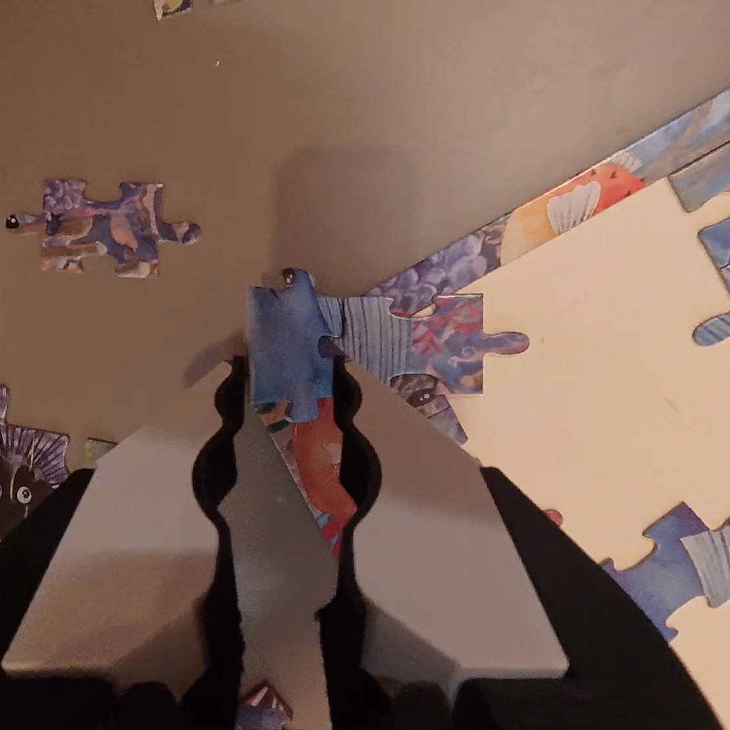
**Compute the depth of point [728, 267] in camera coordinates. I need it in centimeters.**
I'd estimate 19.3 centimeters.

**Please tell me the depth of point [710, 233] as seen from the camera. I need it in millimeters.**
The depth is 194 millimeters.

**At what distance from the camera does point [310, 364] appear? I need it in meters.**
The depth is 0.168 meters.

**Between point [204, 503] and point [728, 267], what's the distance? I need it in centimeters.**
Roughly 18.6 centimeters.

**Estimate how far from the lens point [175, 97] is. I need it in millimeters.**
193 millimeters.

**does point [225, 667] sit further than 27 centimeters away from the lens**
no

